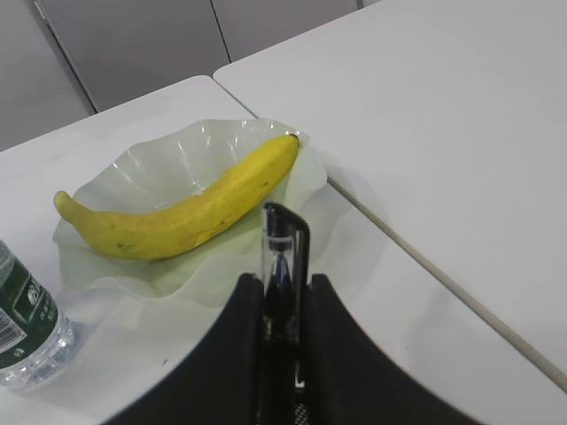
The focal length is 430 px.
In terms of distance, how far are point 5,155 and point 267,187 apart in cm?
48.6

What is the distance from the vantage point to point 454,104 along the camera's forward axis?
0.463 m

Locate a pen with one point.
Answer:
[282,266]

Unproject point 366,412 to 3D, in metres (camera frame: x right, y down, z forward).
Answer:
(0.011, 0.030, 0.061)

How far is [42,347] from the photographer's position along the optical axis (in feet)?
0.957

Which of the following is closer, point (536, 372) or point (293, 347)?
point (293, 347)

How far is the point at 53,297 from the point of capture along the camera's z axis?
372 mm

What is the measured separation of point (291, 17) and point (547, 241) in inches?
45.59

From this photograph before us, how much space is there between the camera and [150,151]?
427 millimetres

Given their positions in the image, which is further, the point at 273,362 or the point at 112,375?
the point at 112,375

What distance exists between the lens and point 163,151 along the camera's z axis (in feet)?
1.412

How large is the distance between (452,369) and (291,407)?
17.3cm

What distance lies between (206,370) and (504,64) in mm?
540

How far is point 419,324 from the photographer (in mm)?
271

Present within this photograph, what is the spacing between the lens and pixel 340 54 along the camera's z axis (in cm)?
64.8

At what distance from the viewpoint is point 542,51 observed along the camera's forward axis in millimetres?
508

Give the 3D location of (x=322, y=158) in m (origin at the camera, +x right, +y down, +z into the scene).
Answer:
(0.038, -0.039, 0.444)

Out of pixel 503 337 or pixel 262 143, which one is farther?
pixel 262 143
